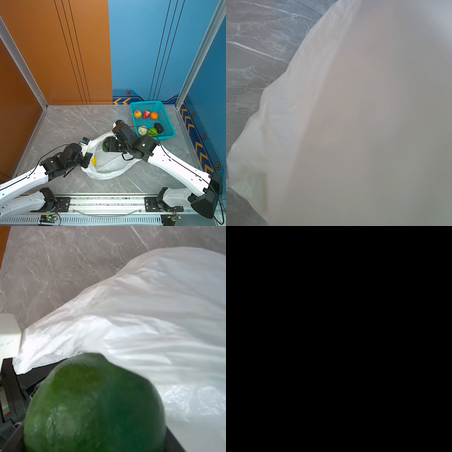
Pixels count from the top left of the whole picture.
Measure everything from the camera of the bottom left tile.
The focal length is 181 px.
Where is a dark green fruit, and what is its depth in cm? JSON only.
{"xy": [94, 417], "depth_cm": 6.7}
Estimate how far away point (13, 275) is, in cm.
57.2
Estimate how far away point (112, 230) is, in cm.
40.4
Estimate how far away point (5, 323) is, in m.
0.165
